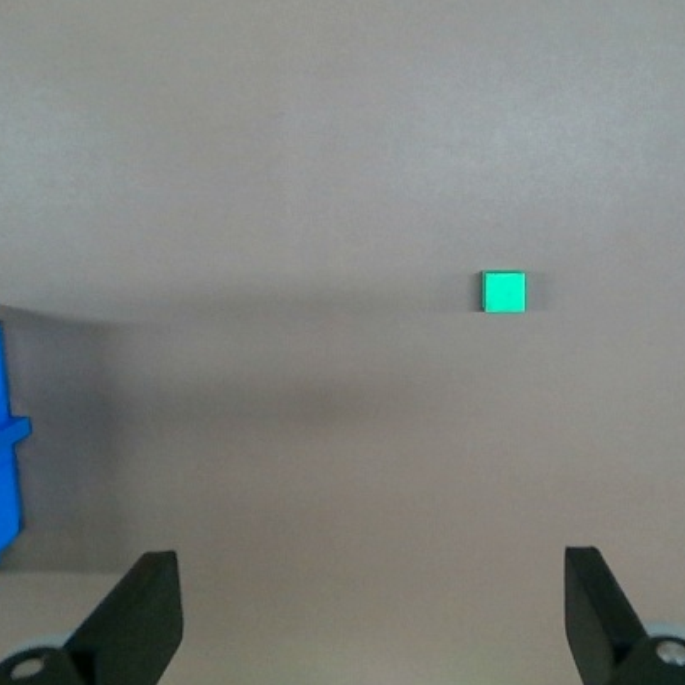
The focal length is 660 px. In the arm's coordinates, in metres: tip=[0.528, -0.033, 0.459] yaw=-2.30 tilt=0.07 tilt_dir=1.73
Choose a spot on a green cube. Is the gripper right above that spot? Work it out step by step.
Green cube: at (501, 285)
Where the gripper would land: (421, 305)
Offset right in the picture ≈ 0.073 m
Offset up in the picture ≈ 0.022 m
Picture right, in the arm's axes = (cos(yaw), sin(yaw)) = (cos(-2.30), sin(-2.30)) = (-0.666, -0.746)
Picture up, in the arm's axes = (-sin(yaw), cos(yaw)) = (0.746, -0.666)
Move = offset right · picture right + offset up · picture up = 0.073 · (-0.666, -0.746) + 0.022 · (0.746, -0.666) = (-0.032, -0.069) m
Target = tip + move = (0.528, -0.033) + (-0.032, -0.069) = (0.496, -0.102) m
Distance to move = √((-0.032)² + (-0.069)²) = 0.076 m
Lined up (within 0.02 m)? 0.076 ≥ 0.02, so no
